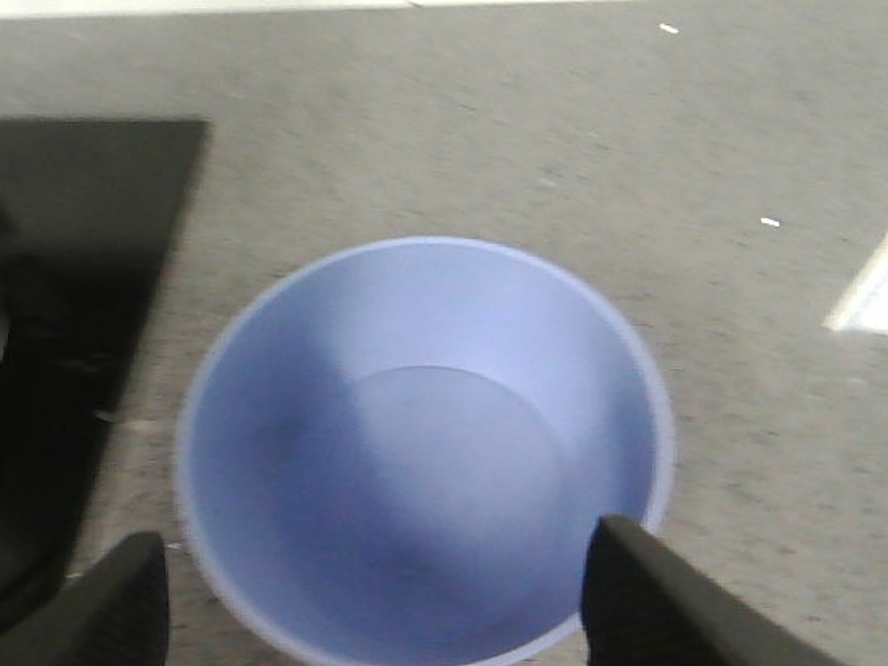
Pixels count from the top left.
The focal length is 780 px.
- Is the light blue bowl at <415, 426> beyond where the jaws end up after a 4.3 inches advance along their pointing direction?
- yes
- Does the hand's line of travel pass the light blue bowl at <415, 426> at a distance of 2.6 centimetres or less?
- no
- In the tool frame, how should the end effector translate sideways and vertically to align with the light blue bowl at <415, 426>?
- right 0.6 inches / down 2.3 inches
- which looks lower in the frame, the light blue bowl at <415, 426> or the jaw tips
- the jaw tips
